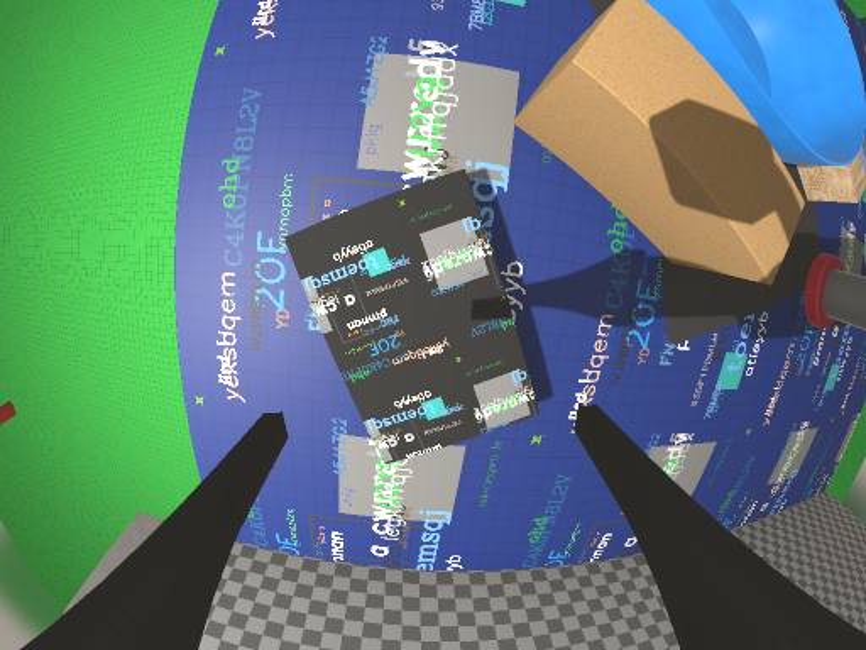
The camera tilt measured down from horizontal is 75°.
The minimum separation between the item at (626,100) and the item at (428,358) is 2.1 in.
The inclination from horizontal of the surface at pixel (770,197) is 0°.
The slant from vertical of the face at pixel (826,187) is 0°.
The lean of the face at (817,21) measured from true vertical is 6°.
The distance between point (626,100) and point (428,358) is 7.2 in.
